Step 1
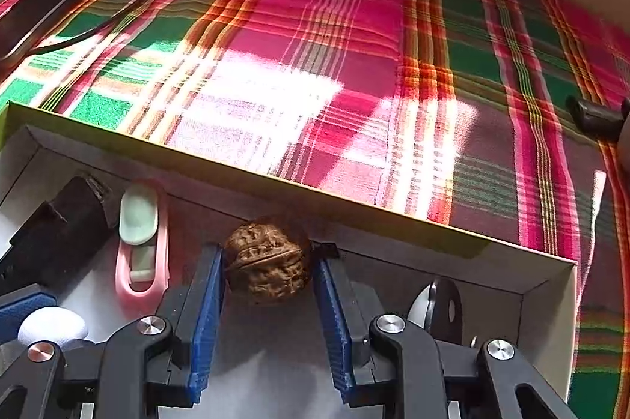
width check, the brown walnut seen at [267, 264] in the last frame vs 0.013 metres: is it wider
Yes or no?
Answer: yes
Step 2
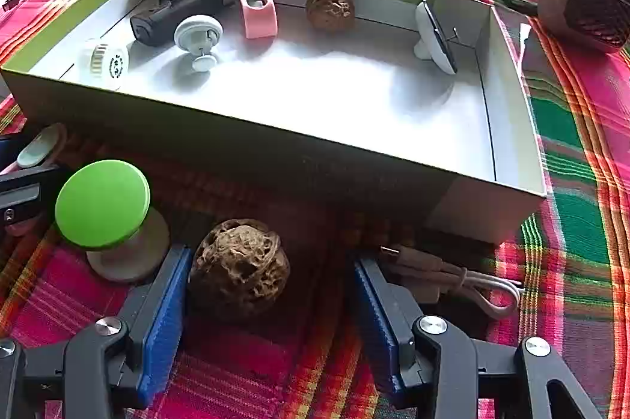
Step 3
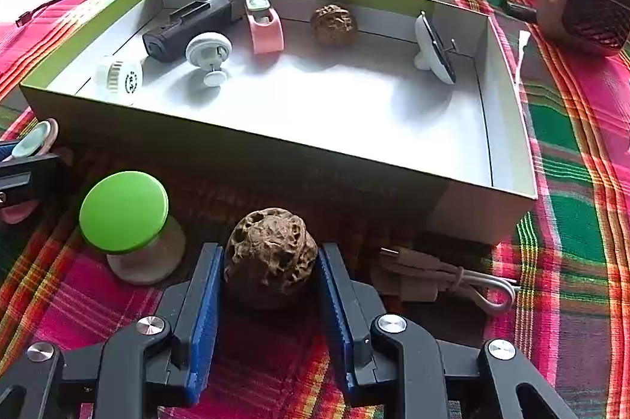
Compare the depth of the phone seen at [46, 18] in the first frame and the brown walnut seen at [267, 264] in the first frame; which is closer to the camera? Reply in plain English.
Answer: The nearer to the camera, of the phone seen at [46, 18] in the first frame and the brown walnut seen at [267, 264] in the first frame, is the brown walnut.
